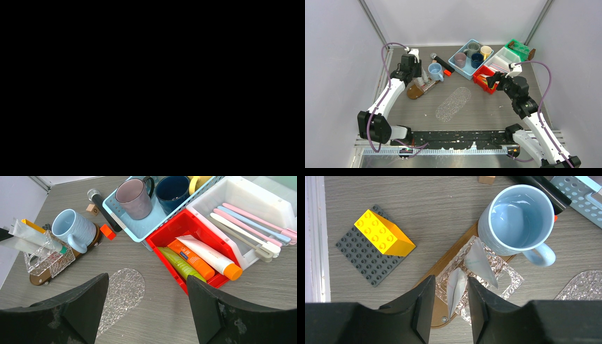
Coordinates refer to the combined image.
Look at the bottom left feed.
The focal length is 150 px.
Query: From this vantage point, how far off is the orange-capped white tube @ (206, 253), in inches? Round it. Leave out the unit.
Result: 12
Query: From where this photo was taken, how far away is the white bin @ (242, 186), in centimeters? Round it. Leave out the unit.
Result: 32
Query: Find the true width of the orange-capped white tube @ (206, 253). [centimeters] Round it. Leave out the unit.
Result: 3
